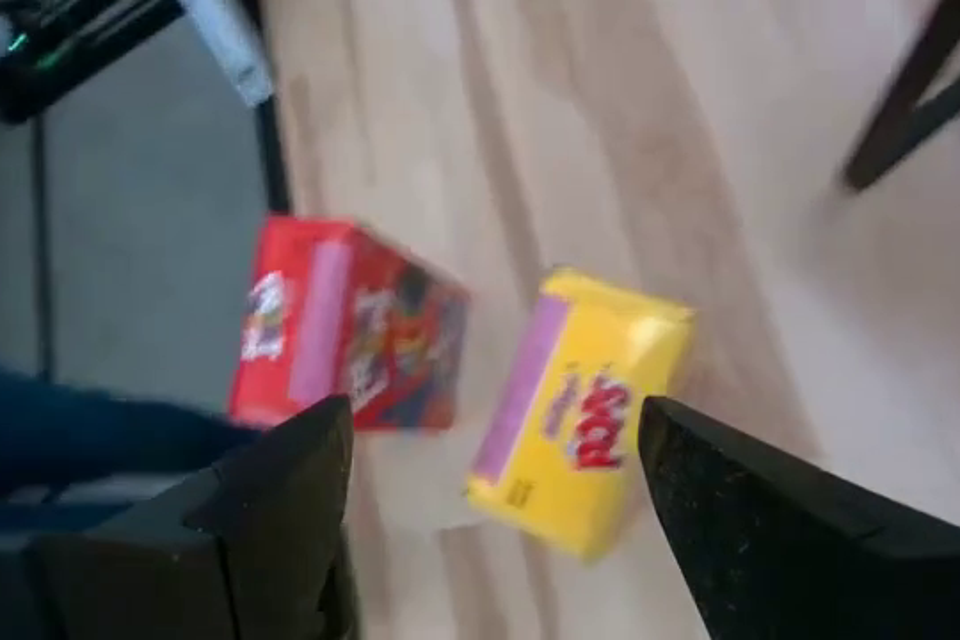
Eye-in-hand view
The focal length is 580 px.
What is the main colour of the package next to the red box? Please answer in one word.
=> Yellow
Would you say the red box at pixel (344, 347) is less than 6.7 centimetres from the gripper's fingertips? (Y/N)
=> N
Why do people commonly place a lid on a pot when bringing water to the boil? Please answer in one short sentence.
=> A lid retains heat, so the water boils sooner.
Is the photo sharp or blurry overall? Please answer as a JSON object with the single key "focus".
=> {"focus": "blurry"}
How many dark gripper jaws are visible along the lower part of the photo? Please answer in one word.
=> Two
